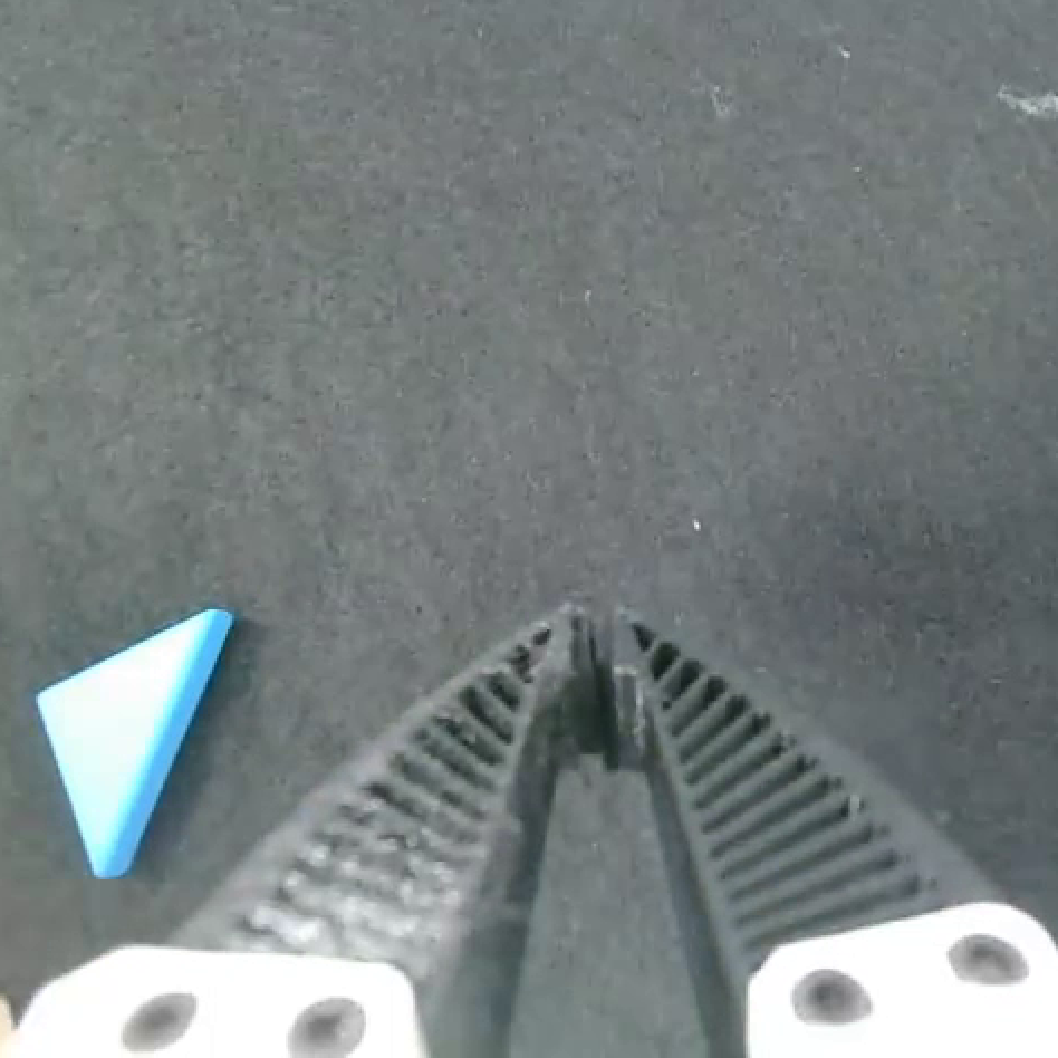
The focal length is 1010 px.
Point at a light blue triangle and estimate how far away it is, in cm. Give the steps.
Pixel: (135, 737)
Opposite edges: (41, 692), (176, 750)
Apparent size = sqrt((176 - 41)^2 + (750 - 692)^2) = 147 px
Physical size: about 2.6 cm
Depth = focal length * physical size / apparent size = 1010 * 2.6 / 147 = 17.9 cm
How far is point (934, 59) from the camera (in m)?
0.197
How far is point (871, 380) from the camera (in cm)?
18.5
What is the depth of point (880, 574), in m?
0.178
